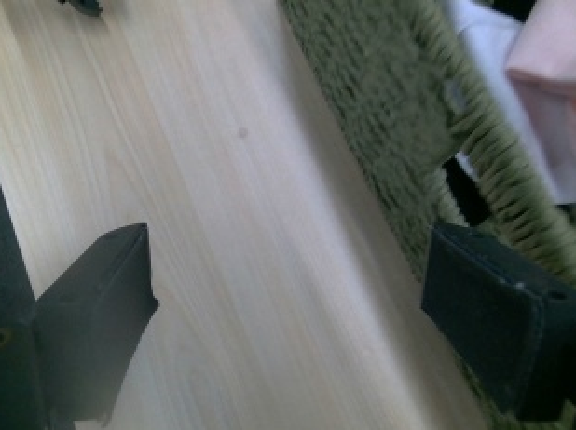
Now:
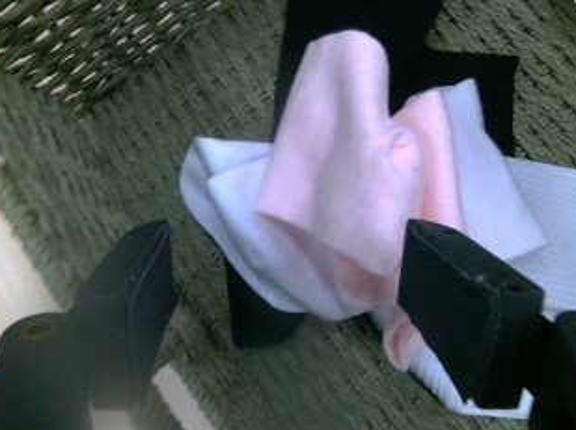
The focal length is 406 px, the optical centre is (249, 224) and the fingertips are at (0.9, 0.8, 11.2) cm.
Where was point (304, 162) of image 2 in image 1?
out of view
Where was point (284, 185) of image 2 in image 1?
[548, 43]
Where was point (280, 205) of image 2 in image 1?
[540, 62]
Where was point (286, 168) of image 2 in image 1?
[552, 28]
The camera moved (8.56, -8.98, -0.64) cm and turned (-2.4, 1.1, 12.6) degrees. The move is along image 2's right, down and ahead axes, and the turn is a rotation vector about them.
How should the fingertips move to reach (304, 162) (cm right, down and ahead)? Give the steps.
Match in image 1: out of view, so can't triangulate
Depth by eye ≈ 16.3 cm
Right of the camera = (x - centre x) · depth / focal length = (304 - 249) · 16.3 / 406 = 2.2 cm
Down from the camera = (y - centre y) · depth / focal length = (162 - 224) · 16.3 / 406 = -2.5 cm
Offset = (right, down, depth) - fingertips = (2.2, -2.5, 16.3) - (0.9, 0.8, 11.2) = (1.3, -3.3, 5.1) cm
Would closing now pinch that exact spot? no
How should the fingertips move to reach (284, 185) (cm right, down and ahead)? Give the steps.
Match in image 1: (548, 43)
Lens distortion: small
Corrected for the turn = (548, 43) rotated by (2.4, -1.1, -12.6) degrees = (494, -36)
Parallax in y = -36 - 185 = -221 px
Pixels from centre = -36 - 224 = -260 px
Depth = (focal length · move down - pixels from centre · move ahead) / parallax = (406 · (-8.98) - (-260) · (-0.64)) / (-221) = (-3645.88 - 166.4) / (-221) = -3812.28 / (-221) = 17.3 cm
Right of the camera = (x - centre x) · depth / focal length = (284 - 249) · 17.3 / 406 = 1.5 cm
Down from the camera = (y - centre y) · depth / focal length = (185 - 224) · 17.3 / 406 = -1.7 cm
Offset = (right, down, depth) - fingertips = (1.5, -1.7, 17.3) - (0.9, 0.8, 11.2) = (0.6, -2.5, 6.1) cm
Would closing now pinch that exact spot? no
